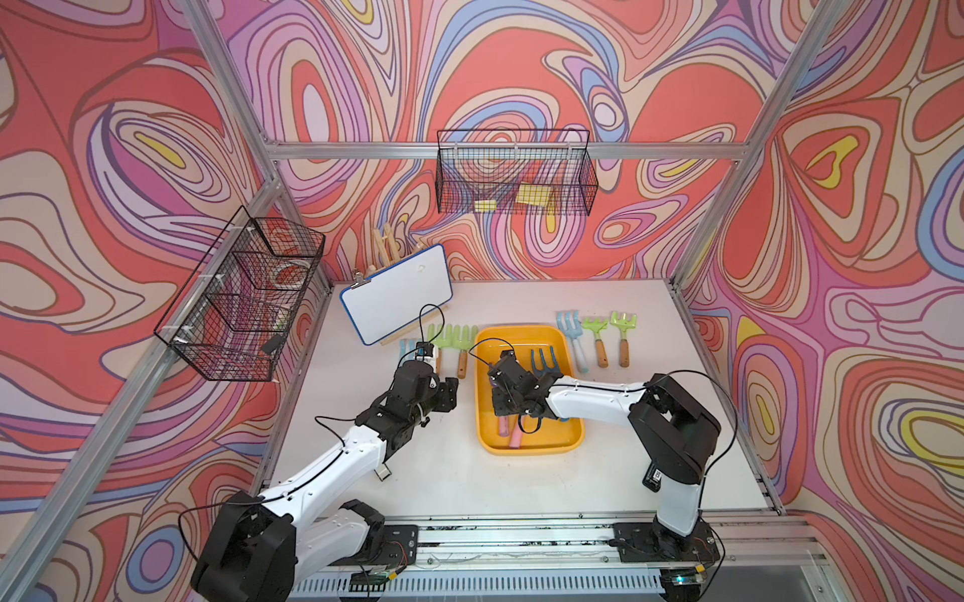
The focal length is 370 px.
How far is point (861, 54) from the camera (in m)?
0.65
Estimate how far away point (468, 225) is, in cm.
111.3
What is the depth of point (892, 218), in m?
0.60
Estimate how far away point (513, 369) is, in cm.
73.3
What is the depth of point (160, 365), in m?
0.61
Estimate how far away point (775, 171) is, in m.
0.84
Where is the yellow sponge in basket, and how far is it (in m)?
(538, 195), 0.914 m
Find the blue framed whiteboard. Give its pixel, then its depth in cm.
(388, 302), 66.5 cm
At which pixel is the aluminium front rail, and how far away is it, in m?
(567, 561), 0.739 m
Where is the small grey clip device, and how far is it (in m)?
(382, 471), 0.823 m
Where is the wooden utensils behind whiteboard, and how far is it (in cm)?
(383, 249), 90.7 cm
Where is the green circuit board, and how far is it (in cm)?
(374, 579), 71.8 cm
